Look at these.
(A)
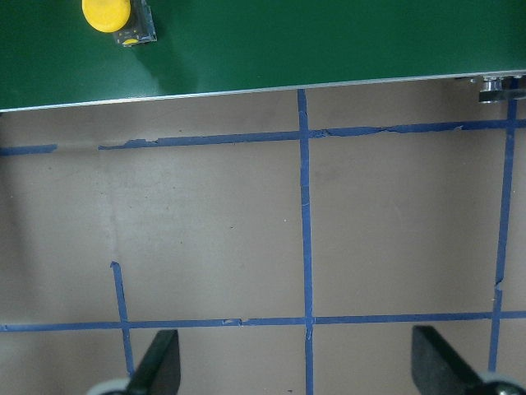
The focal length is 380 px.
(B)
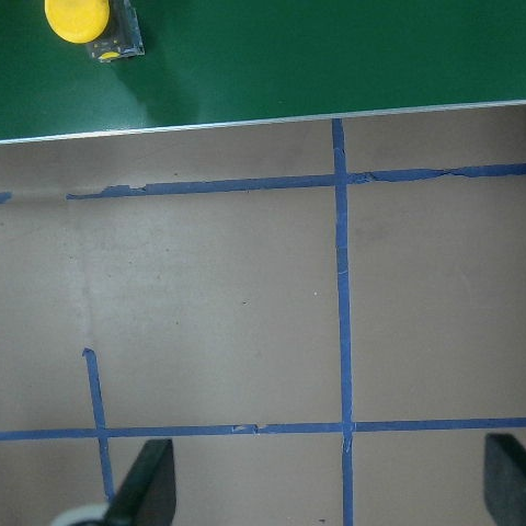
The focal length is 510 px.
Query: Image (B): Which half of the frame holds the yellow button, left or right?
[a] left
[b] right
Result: a
